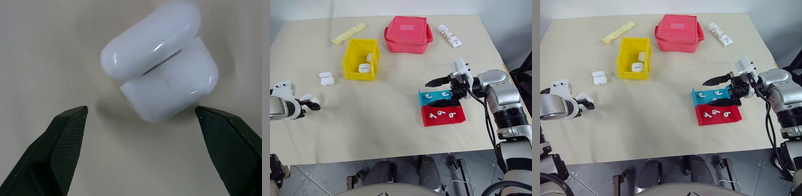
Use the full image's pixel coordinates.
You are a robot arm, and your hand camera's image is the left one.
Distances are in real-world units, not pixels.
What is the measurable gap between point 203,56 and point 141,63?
0.03 meters

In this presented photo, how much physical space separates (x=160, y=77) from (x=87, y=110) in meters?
0.05

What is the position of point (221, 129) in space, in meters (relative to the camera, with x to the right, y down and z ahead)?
(0.042, 0.015, 0.074)

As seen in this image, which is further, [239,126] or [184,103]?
[184,103]

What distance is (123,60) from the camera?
0.261ft

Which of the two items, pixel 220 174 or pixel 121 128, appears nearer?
pixel 220 174

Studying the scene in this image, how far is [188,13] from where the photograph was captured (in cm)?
7.3

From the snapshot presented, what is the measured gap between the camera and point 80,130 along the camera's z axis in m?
0.09

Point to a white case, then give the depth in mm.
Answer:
(163, 73), 89 mm

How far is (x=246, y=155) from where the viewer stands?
0.195 ft

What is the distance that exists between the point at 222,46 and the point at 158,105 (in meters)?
0.06

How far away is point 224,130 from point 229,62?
0.05m

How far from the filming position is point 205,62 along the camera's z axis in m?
0.09

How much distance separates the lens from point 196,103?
0.349ft

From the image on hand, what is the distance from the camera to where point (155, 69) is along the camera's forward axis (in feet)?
0.29

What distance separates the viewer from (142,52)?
78 millimetres

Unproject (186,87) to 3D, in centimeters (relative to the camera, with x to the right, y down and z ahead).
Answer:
(3.1, -0.6, 8.9)

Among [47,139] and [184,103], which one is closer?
[47,139]
